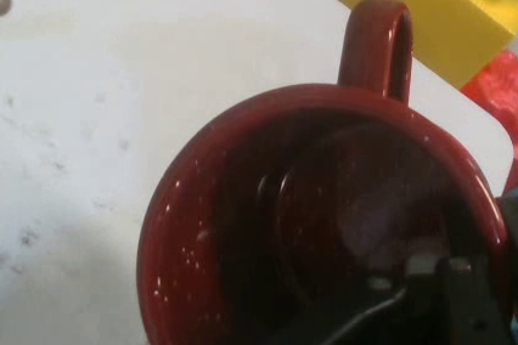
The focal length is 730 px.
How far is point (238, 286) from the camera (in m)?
0.210
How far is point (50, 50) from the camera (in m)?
0.421
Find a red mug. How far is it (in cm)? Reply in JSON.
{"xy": [313, 186], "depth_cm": 22.8}
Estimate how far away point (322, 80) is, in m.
0.514
